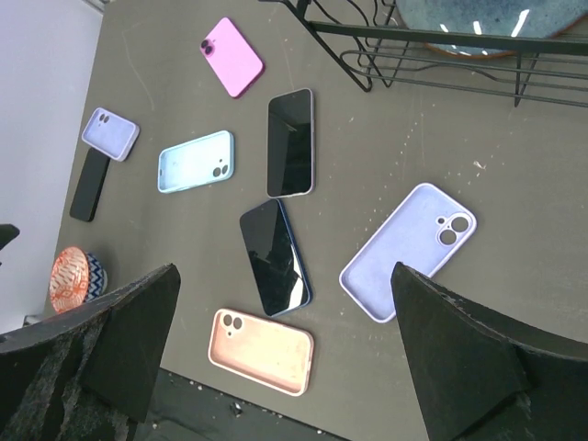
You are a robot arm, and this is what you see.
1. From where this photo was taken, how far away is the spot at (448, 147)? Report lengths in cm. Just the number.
39.2
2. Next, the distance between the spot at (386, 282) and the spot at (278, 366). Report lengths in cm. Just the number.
17.2
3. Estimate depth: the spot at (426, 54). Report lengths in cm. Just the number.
41.9
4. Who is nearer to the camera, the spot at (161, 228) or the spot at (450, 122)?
spot at (450, 122)
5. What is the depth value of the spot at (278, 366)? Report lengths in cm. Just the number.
44.7
